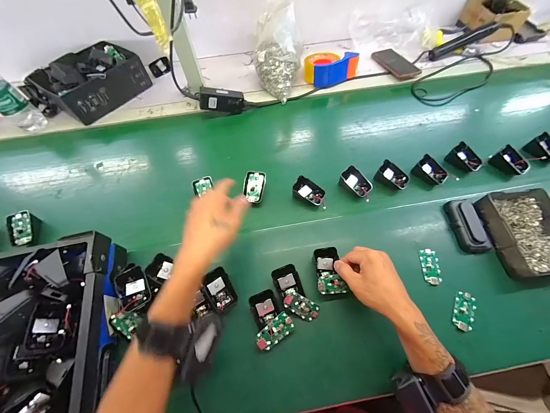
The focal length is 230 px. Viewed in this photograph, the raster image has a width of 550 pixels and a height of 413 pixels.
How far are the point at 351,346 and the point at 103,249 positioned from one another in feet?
1.474

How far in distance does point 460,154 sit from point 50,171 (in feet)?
3.291

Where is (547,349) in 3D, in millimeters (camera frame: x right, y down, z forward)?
(431, 227, 367)

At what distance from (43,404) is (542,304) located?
0.773m

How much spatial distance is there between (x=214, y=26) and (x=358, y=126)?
713 millimetres

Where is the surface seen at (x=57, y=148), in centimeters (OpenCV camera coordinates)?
(-65.4, -17.4, 69.9)

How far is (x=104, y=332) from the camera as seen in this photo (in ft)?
1.173

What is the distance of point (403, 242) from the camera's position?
0.477 metres

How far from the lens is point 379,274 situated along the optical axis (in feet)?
1.107

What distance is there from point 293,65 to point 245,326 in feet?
2.193

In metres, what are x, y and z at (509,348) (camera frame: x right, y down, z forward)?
(0.374, 0.226, 0.369)

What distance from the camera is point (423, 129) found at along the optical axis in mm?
597

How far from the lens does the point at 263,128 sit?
714 mm

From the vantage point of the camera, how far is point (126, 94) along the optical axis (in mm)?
690

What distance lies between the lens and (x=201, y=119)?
2.235 feet

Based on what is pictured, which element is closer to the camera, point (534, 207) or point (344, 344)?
point (344, 344)

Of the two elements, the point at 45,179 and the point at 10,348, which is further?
the point at 45,179

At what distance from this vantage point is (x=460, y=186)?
20.98 inches

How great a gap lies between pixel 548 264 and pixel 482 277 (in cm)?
10.7

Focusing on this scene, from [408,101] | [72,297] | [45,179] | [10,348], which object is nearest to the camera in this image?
[10,348]

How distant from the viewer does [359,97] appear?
2.529 feet

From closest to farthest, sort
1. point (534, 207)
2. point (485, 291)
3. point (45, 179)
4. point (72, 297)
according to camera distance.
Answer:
point (72, 297) → point (485, 291) → point (534, 207) → point (45, 179)

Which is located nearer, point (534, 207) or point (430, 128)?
point (534, 207)
